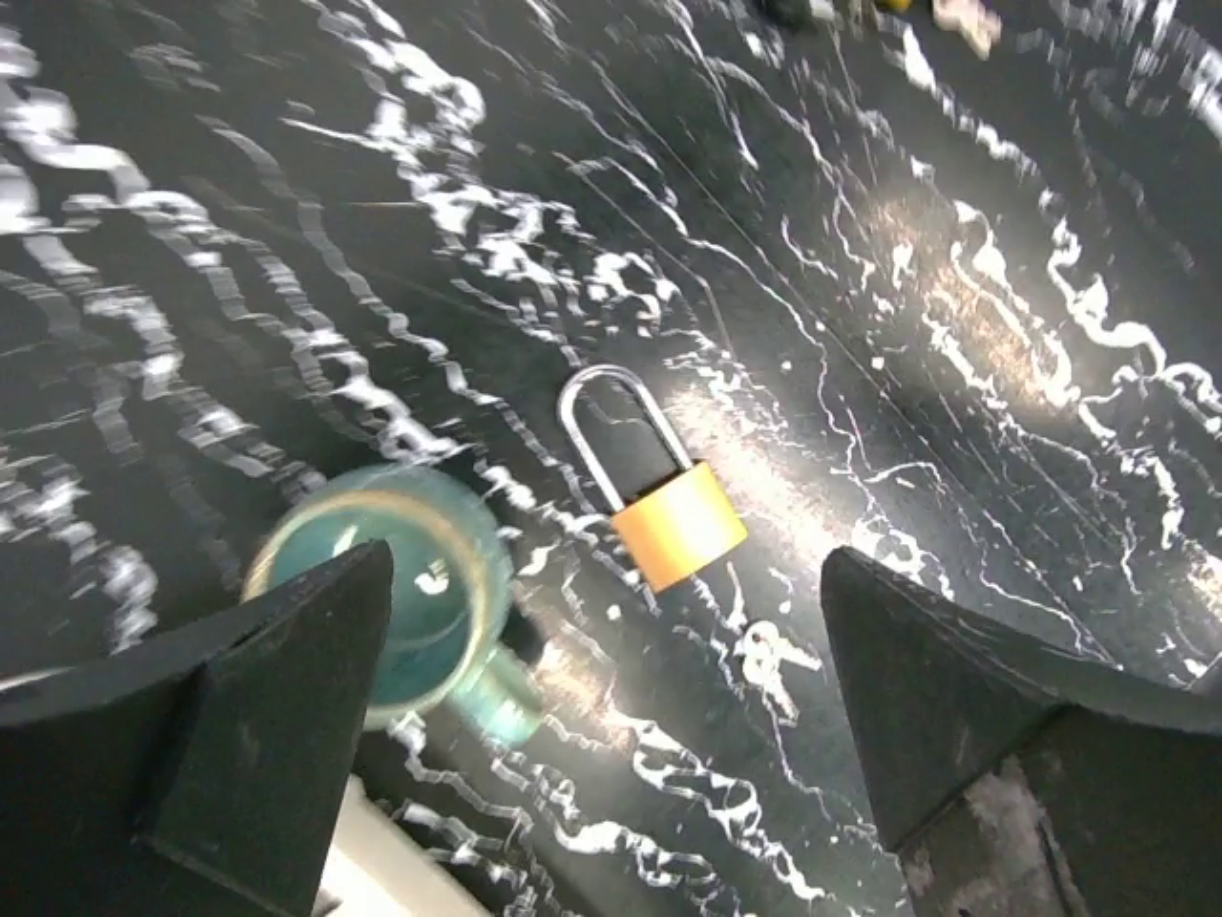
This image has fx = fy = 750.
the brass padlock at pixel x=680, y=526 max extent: 0.12 m.
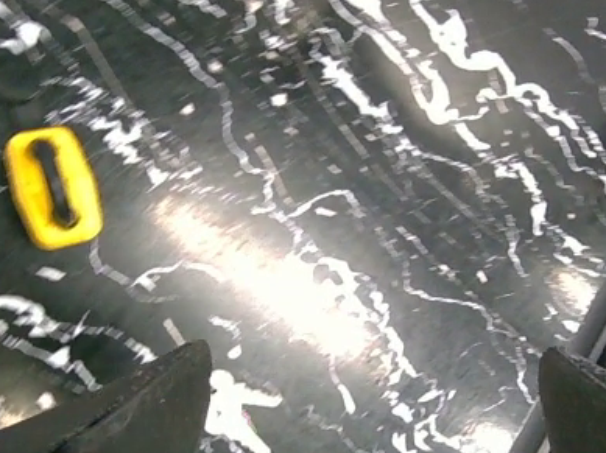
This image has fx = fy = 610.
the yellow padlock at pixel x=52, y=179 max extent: 0.05 m.
